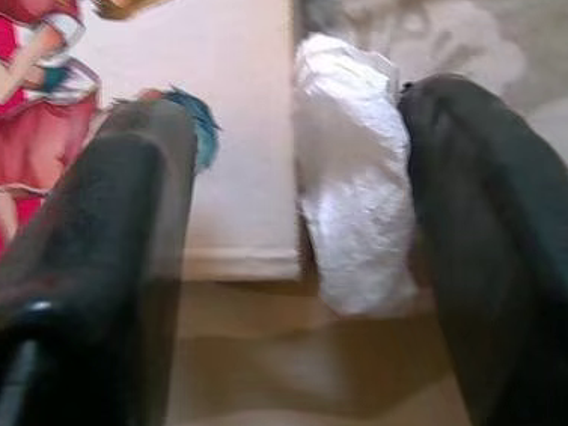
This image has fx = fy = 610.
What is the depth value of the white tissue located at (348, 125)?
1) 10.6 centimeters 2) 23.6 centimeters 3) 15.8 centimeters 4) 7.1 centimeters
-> 1
